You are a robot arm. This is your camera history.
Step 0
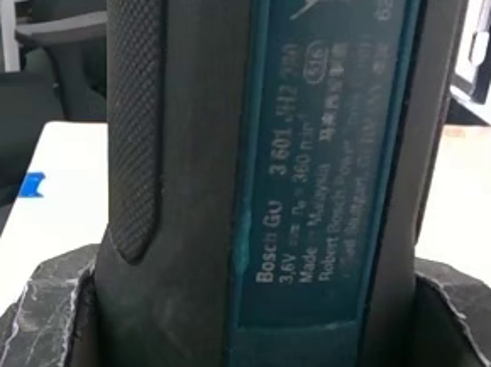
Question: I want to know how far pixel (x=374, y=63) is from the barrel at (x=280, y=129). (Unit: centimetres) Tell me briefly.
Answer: Close to 1.0 cm.

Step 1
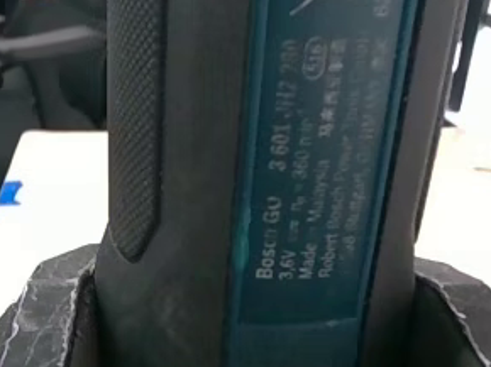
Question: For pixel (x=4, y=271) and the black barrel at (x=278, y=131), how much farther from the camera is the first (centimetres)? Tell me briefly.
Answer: Just about 37.8 cm.

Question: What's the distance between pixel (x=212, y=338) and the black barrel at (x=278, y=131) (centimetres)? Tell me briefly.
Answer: About 2.3 cm, straight-line.

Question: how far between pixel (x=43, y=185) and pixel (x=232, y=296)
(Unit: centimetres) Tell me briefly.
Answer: Best guess: 50.6 cm.

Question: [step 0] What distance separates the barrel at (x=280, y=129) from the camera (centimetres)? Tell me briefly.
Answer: About 6.0 cm.

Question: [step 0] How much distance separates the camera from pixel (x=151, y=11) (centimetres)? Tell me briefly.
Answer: The depth is 6.0 cm.

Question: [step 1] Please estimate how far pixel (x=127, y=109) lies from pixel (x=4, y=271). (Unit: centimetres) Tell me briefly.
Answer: It's about 40.9 cm.

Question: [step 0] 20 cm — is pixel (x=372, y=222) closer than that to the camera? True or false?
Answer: True.

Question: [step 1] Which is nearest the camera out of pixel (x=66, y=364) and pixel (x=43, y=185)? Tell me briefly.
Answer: The closer one is pixel (x=66, y=364).

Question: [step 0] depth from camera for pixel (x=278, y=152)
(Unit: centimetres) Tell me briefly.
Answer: Approximately 6.1 cm.

